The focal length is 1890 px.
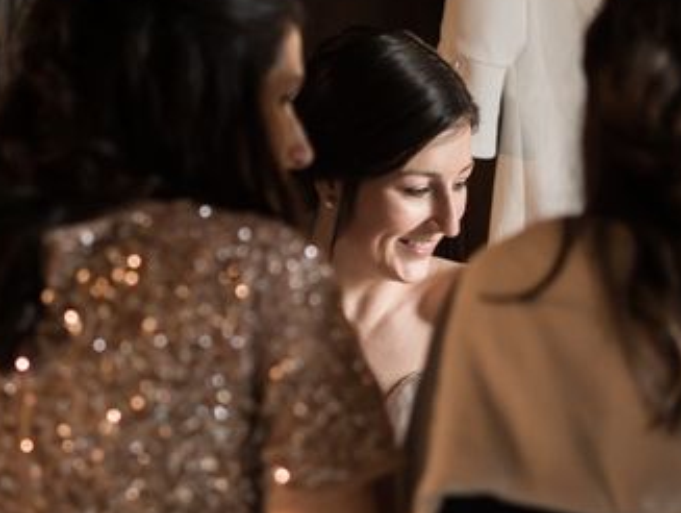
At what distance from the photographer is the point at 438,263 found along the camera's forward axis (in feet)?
8.61

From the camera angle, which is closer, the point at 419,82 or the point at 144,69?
the point at 144,69

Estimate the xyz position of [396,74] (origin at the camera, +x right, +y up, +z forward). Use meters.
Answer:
(0.07, 0.24, 2.50)

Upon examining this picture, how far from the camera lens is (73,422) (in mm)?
1254

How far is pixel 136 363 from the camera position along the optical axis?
1.23m

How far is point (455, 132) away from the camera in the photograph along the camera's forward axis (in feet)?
8.25

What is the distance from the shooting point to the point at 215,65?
4.18ft

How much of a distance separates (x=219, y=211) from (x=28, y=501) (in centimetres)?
24

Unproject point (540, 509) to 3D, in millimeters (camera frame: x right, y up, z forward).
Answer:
(137, -173, 1291)

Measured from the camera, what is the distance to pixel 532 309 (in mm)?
1233

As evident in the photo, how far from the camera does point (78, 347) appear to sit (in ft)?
4.08

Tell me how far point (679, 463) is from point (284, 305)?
0.91 ft

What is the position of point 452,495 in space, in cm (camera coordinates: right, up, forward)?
(8, -16, 128)

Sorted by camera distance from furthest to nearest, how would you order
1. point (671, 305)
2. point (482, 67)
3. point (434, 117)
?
1. point (482, 67)
2. point (434, 117)
3. point (671, 305)

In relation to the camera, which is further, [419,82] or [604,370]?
[419,82]

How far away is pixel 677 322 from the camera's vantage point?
1205 mm

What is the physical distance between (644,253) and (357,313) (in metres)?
1.27

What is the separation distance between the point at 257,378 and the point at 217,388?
0.03m

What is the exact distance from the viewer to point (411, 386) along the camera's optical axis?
237cm

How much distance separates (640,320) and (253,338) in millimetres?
252

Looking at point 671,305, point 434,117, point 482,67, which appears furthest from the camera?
point 482,67

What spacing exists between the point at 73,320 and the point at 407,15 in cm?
229

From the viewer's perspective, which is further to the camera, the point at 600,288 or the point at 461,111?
the point at 461,111
